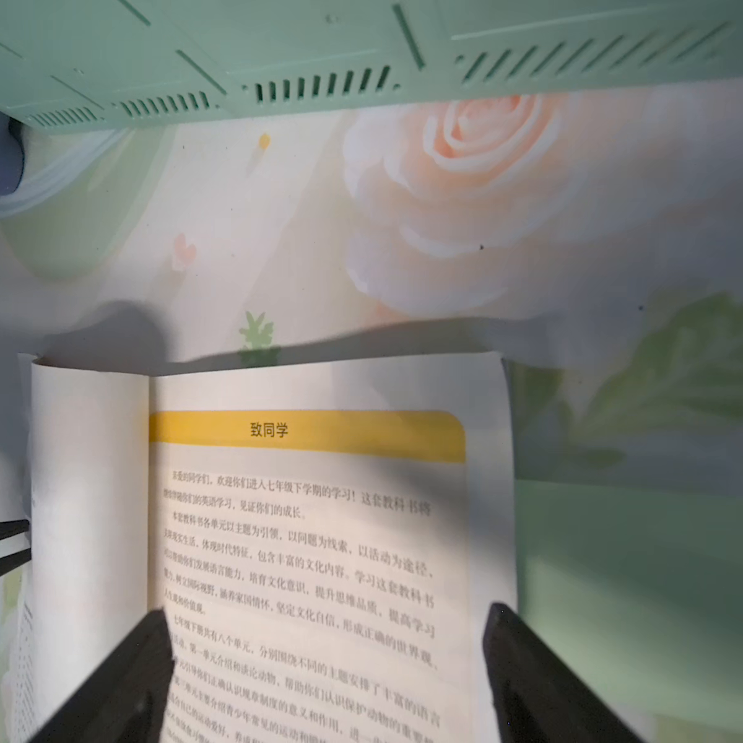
Q: I need the offset from my fingertips to the mint green file organiser at (81, 65) along my own left/right, up/down and forward/back axes. In cm, please. Count left and down and forward as positive.
A: +9.3, -11.8, +13.6
Q: How far does the hand have to reach forward to get level with the book at (291, 504)? In cm, please.
A: 6.4
Q: sideways offset the book at (291, 504) vs gripper
In cm, please. Count left as positive.
A: +0.9
